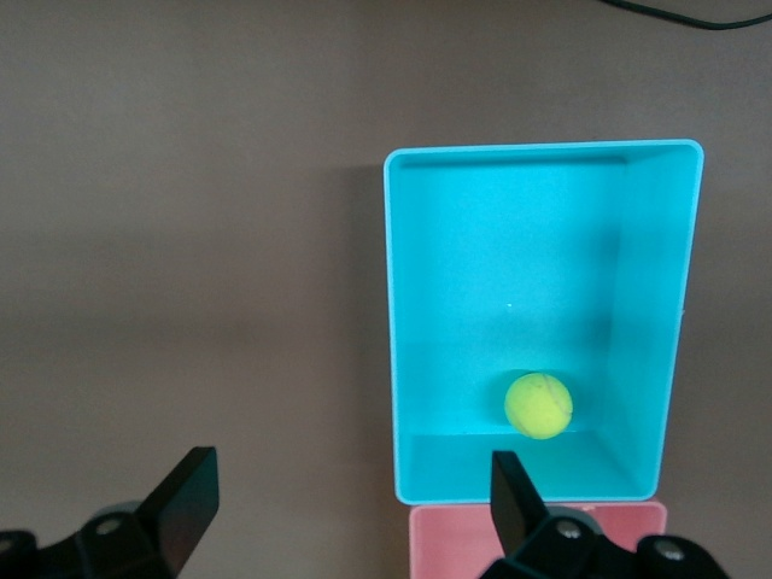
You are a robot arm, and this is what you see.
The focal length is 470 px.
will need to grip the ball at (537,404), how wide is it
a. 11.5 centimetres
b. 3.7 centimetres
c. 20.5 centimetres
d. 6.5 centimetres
d. 6.5 centimetres
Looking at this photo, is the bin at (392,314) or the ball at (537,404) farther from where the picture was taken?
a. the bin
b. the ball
b. the ball
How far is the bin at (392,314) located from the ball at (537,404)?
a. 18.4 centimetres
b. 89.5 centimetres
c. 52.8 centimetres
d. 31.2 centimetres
a. 18.4 centimetres
